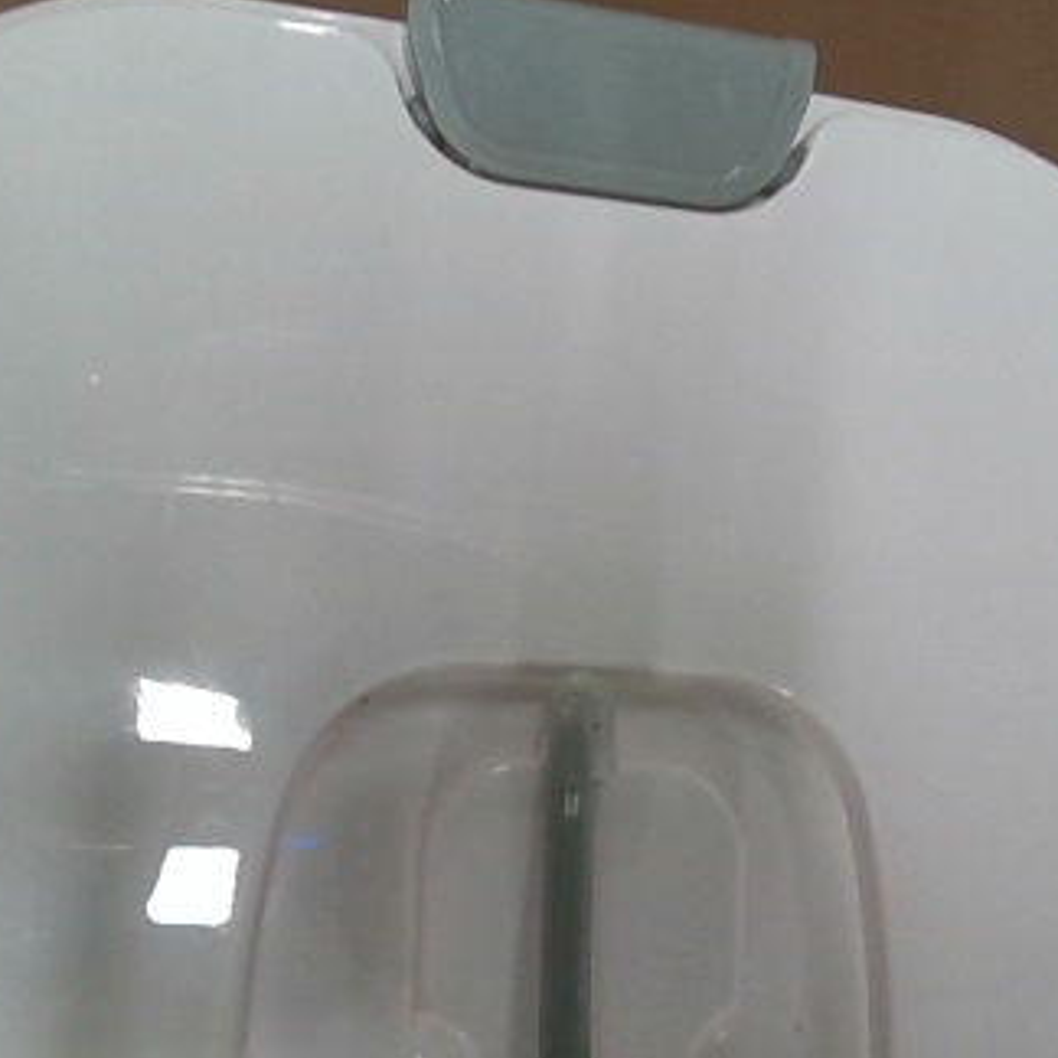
In the real world, the longest dimension of the grey clip at (546, 93) is about five centimetres.
The grey clip at (546, 93) is at a depth of eighteen centimetres.
